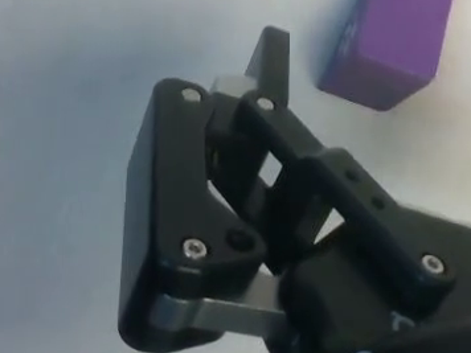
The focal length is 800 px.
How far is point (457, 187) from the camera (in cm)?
32.9
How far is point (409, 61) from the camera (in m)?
0.264
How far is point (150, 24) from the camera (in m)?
0.286
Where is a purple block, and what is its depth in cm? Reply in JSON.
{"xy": [388, 53], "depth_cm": 26.3}
